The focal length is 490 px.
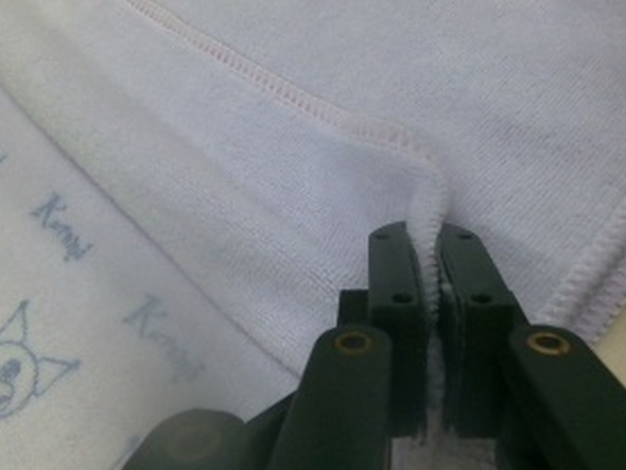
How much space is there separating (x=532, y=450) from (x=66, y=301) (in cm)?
12.5

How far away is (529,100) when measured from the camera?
125 mm

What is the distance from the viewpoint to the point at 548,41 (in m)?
0.131

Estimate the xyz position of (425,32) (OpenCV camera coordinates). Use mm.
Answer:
(36, -65, 154)

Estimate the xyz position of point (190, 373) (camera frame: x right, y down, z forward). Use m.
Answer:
(-0.028, 0.032, 0.117)

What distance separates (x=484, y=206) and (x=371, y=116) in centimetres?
4.9

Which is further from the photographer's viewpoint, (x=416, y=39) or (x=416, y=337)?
(x=416, y=39)

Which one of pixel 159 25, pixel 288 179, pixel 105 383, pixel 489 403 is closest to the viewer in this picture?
pixel 489 403

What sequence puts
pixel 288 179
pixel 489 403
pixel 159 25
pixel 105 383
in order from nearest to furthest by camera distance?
pixel 489 403 → pixel 105 383 → pixel 288 179 → pixel 159 25

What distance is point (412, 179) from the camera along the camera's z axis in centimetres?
12.2

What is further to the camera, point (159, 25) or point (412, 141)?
point (159, 25)

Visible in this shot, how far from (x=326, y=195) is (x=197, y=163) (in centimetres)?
4.7

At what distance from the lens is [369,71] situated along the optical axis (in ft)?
0.518

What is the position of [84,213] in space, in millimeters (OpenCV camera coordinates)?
(-71, -7, 165)

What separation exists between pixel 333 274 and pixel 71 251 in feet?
0.282

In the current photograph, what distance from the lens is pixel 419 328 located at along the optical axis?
75 millimetres

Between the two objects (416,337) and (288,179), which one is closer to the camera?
(416,337)

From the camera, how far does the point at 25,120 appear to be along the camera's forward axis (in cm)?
19.0

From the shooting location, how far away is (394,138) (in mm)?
134

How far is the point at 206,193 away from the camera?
146mm

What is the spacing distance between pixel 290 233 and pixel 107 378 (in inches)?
2.17

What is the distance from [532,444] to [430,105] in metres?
0.101

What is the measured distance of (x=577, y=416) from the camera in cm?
5.2
